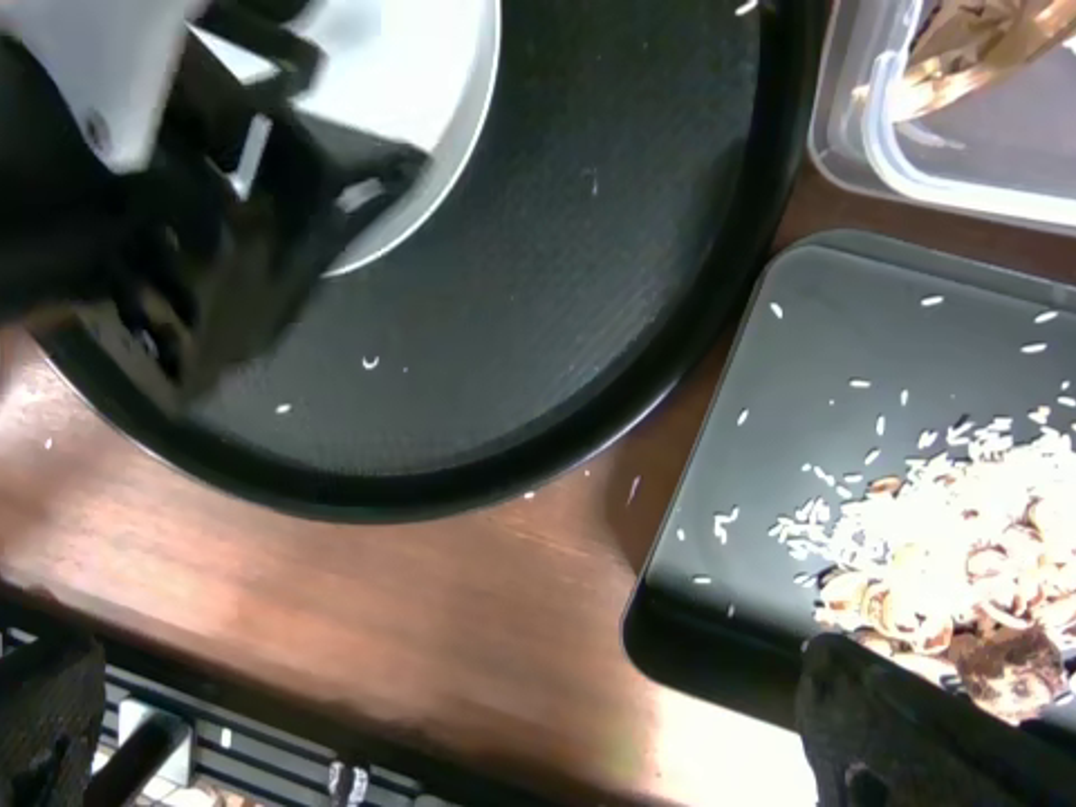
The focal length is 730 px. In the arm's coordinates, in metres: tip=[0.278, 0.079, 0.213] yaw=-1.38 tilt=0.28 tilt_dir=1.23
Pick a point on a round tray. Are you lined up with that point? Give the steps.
Round tray: pixel (635, 292)
Where the gripper would land: (577, 339)
Gap right in the picture ≈ 0.021 m
Gap up in the picture ≈ 0.020 m
Picture right, in the arm's axes = (cos(yaw), sin(yaw)) = (cos(-1.38), sin(-1.38)) = (0.190, -0.982)
Picture up, in the arm's axes = (-sin(yaw), cos(yaw)) = (0.982, 0.190)
Move = gap right · picture right + gap up · picture up = 0.021 · (0.190, -0.982) + 0.020 · (0.982, 0.190) = (0.024, -0.017) m
New position = tip + move = (0.278, 0.079) + (0.024, -0.017) = (0.302, 0.062) m
Distance to move = √(0.024² + (-0.017)²) = 0.029 m
Lined up (within 0.02 m)? 0.029 ≥ 0.02, so no
